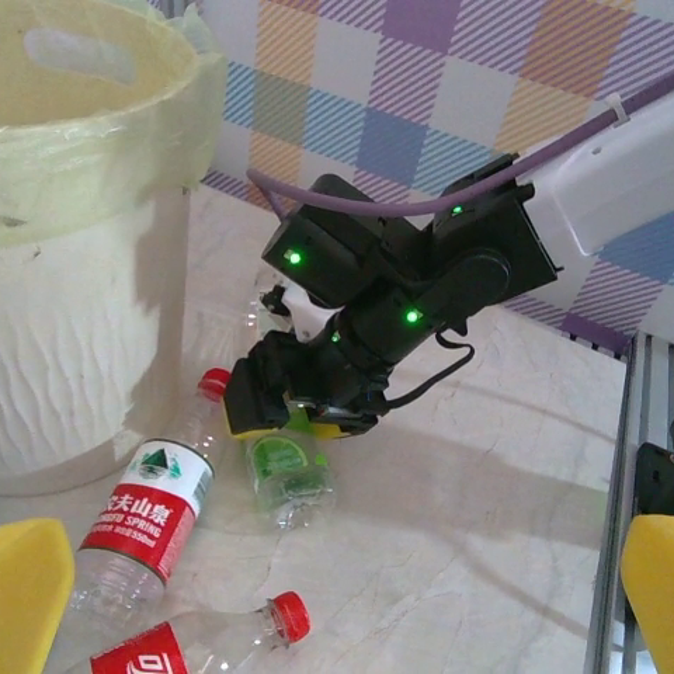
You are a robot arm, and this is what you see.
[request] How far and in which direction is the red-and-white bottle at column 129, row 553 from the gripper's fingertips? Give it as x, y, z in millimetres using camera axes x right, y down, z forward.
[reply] (-134, 101, 253)
